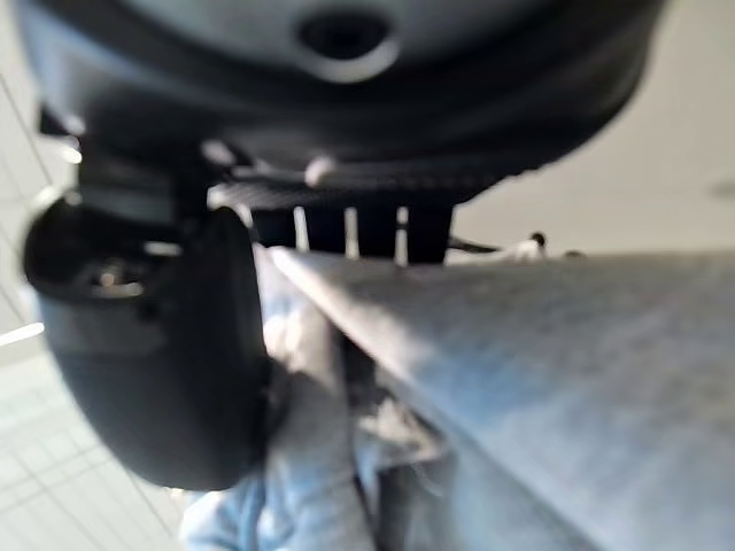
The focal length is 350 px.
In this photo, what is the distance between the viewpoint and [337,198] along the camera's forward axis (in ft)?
0.262

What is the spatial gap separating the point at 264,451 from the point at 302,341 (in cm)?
2.9

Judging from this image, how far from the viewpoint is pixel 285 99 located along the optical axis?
0.049 meters

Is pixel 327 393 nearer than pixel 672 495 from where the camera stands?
No

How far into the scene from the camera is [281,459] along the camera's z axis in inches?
3.32

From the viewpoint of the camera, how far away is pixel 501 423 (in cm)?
6.6

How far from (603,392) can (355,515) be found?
5.8 centimetres

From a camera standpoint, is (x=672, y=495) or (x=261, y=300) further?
(x=261, y=300)

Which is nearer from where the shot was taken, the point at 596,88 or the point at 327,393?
the point at 596,88

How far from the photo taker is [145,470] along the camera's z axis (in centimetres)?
7.8

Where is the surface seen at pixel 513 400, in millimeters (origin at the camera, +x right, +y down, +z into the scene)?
(28, 22, 67)

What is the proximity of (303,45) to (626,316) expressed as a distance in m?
0.076

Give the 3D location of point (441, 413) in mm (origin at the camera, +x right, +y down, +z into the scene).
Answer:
(16, 27, 74)

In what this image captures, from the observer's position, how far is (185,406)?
0.068 m

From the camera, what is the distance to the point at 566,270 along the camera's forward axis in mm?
83

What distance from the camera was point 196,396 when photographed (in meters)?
0.068

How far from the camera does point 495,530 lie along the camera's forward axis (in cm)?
7.4

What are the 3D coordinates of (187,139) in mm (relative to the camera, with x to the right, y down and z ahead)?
(-29, -24, 55)

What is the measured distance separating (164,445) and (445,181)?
0.079m

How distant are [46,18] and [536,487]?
0.325 ft

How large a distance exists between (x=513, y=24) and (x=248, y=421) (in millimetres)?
88
